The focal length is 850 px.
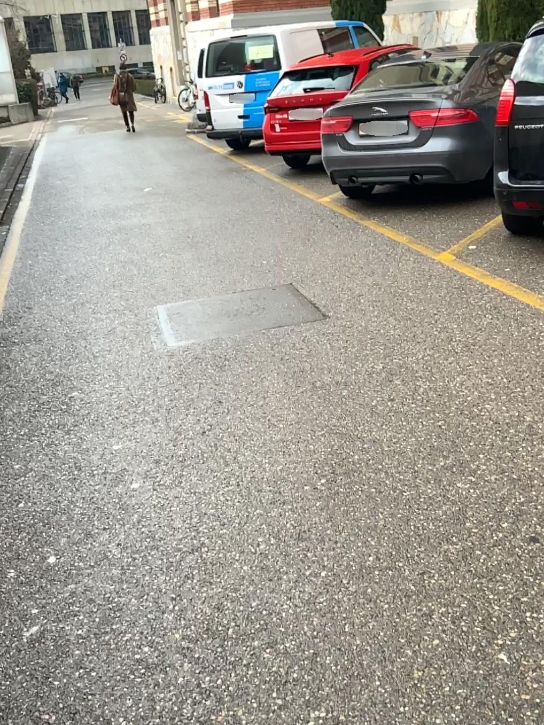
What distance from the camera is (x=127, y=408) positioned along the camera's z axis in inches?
165

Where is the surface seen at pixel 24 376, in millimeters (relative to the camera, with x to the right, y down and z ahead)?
(-1361, 78, 4744)

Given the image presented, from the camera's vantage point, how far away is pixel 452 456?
3.33 meters

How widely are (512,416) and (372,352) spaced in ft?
3.52

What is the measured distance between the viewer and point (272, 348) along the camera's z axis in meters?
4.76

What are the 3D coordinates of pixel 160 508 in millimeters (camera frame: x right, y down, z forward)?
(-420, 550, 3203)

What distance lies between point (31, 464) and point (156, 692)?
5.61 ft

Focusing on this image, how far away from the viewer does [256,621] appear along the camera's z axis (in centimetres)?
249

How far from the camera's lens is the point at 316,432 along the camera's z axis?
3.68 m

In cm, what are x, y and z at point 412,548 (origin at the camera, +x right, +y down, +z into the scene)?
(46, 61, 274)

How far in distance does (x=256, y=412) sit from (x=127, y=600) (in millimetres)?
1445

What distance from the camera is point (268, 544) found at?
9.43ft

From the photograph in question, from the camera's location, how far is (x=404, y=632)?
2347 millimetres

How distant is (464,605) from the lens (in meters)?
2.43

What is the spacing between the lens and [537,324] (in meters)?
4.59
